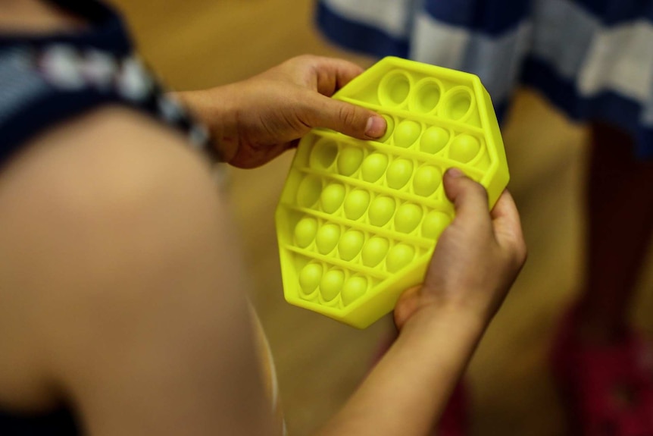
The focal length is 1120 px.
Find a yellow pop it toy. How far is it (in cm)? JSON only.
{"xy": [382, 189], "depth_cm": 48.3}
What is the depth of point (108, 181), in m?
0.324
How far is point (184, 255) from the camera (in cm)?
33.4
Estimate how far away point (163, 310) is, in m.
0.335
